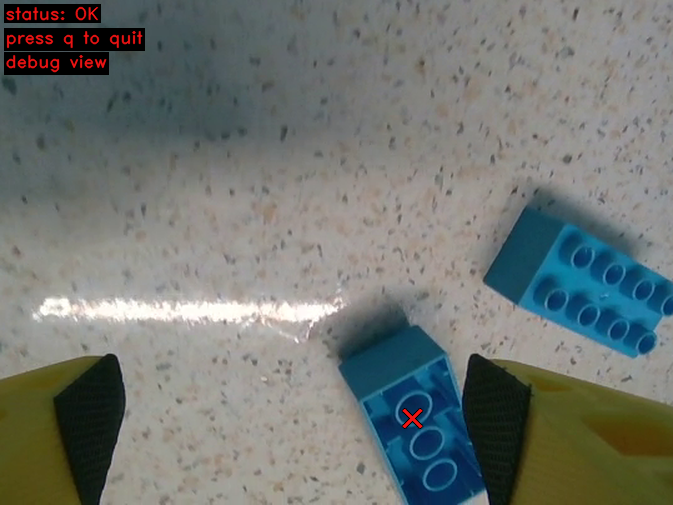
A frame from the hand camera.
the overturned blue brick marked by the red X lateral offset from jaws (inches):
right 1.5
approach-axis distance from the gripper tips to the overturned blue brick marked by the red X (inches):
1.6
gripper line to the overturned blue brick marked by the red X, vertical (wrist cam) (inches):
down 2.3
